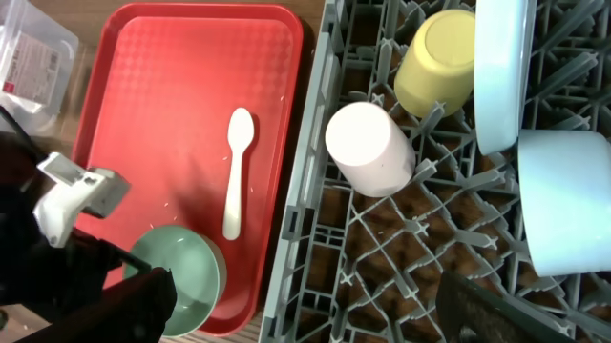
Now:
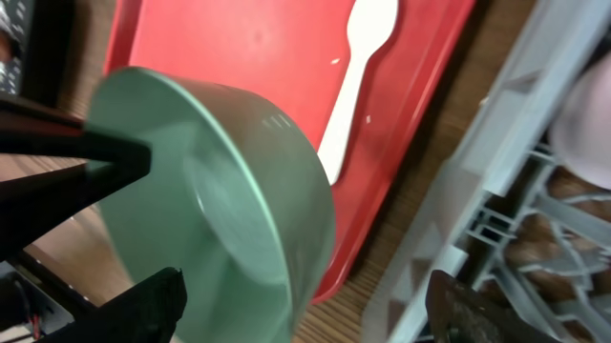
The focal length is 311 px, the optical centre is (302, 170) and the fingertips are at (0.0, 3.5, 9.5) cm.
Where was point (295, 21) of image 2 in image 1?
[196, 139]
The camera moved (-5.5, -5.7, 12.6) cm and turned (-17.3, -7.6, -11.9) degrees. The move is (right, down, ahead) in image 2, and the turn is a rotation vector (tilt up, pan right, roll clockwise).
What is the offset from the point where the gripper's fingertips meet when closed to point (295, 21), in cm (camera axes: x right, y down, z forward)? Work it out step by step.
Match in image 1: (196, 139)
Lens distortion: small
Corrected for the turn = (196, 139) rotated by (17.3, 7.6, 11.9) degrees = (252, 23)
Shift in x = 252 − 295 = -43 px
Pixels from centre = 252 − 302 = -50 px
Depth = (focal length × move right − pixels from centre × move ahead) / shift = (311 × (-5.5) − (-50) × 12.6) / (-43) = (-1710.5 − (-630)) / (-43) = -1080.5 / (-43) = 25.1 cm
Right of the camera ≈ -0.6 cm
Down from the camera ≈ -12.2 cm
From the fingertips = (right, down, depth) − fingertips = (-0.6, -12.2, 25.1) − (0.0, 3.5, 9.5) = (-0.6, -15.7, 15.6) cm
Between the fingers? no
